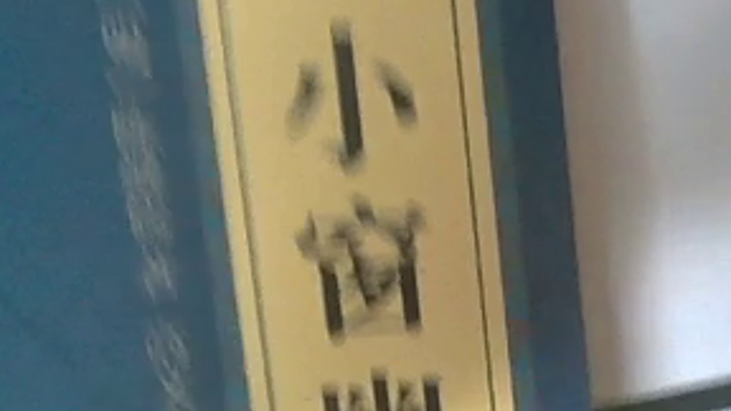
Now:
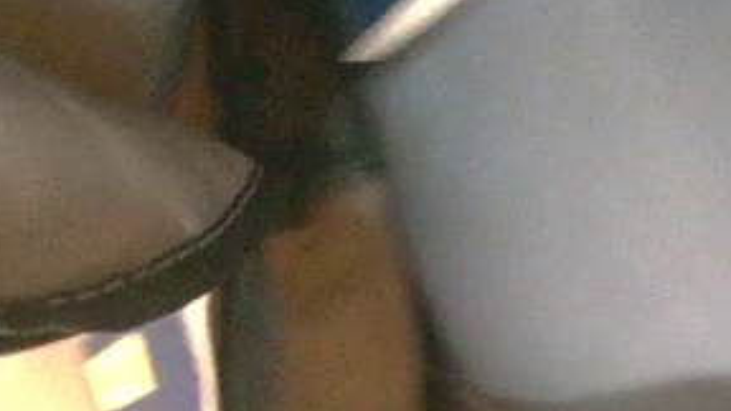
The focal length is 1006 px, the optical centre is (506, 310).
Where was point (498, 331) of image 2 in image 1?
out of view
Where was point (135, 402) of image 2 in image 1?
out of view
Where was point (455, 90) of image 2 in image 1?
out of view
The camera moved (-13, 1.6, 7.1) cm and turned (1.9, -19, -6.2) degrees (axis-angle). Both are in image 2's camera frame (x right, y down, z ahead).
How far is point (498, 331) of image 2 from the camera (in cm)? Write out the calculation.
Same point in image 1: out of view, so can't triangulate
Estimated depth ≈ 25.8 cm
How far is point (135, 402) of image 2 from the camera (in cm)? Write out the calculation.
Same point in image 1: out of view, so can't triangulate
Estimated depth ≈ 53.4 cm
